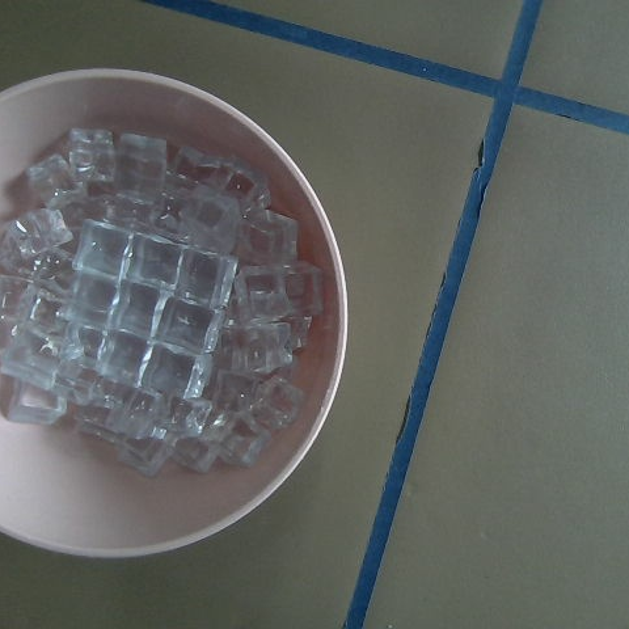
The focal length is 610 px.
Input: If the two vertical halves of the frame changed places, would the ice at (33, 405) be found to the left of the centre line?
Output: no
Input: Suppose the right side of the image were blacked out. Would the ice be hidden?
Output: no
